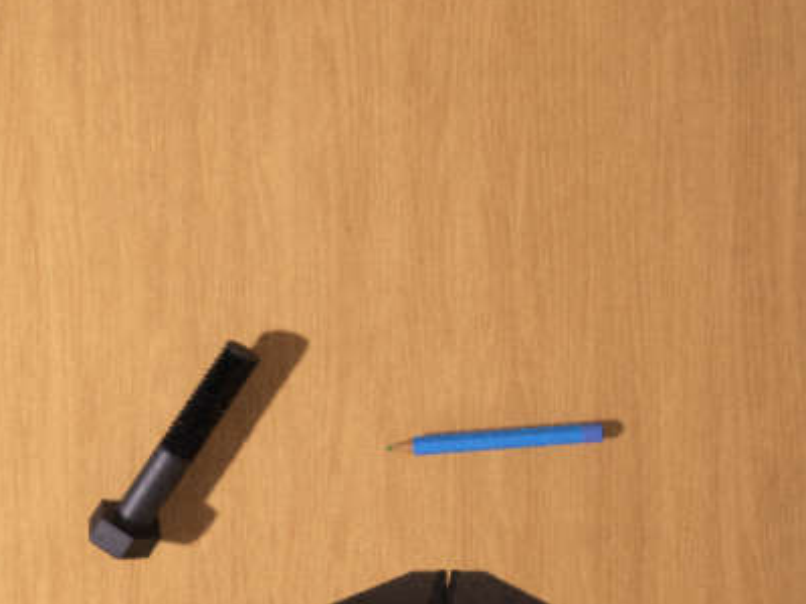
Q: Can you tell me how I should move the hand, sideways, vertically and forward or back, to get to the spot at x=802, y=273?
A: 16.6 cm right, then 5.2 cm up, then 29.1 cm forward.
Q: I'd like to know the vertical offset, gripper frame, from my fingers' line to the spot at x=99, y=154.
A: 11.5 cm up.
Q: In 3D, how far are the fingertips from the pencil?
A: About 28.4 cm.
